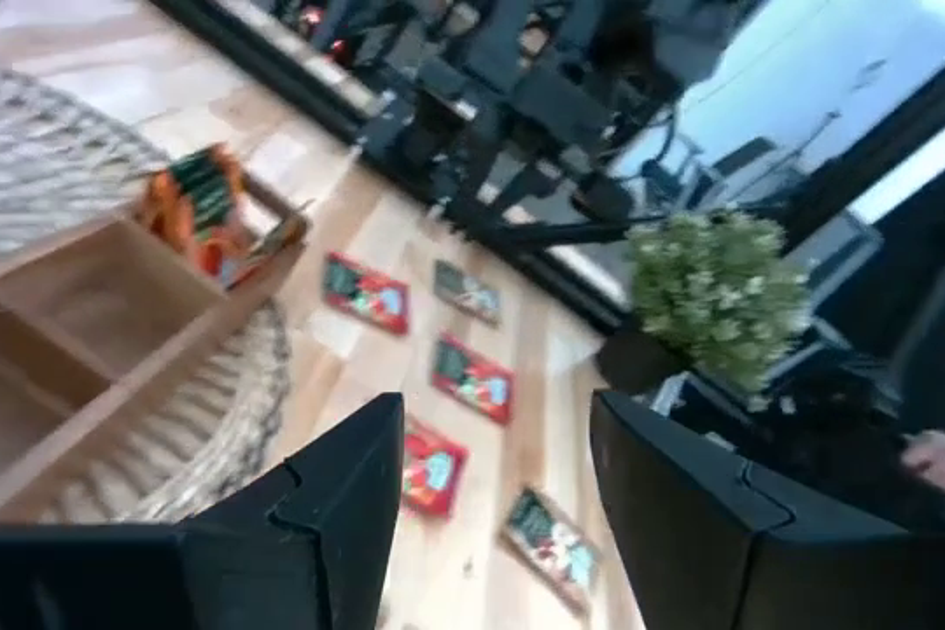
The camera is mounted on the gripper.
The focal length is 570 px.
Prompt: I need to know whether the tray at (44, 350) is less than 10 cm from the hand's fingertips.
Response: No.

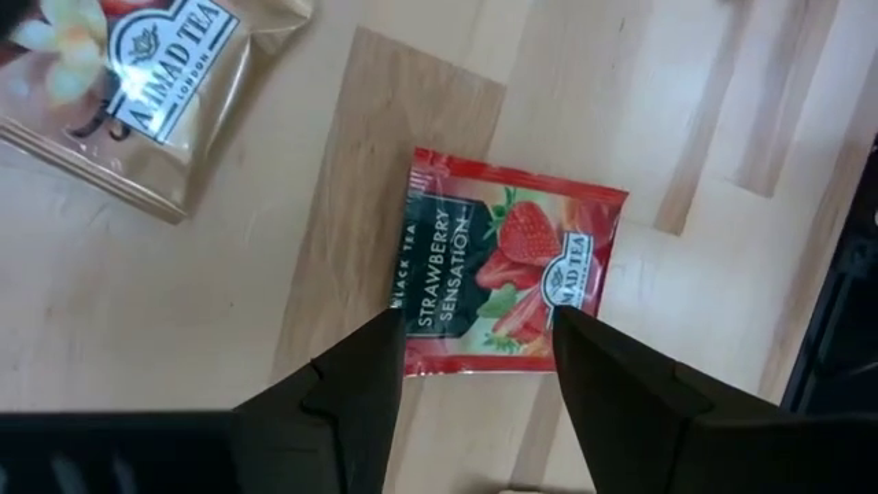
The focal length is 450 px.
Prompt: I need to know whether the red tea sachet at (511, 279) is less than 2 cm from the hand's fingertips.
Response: No.

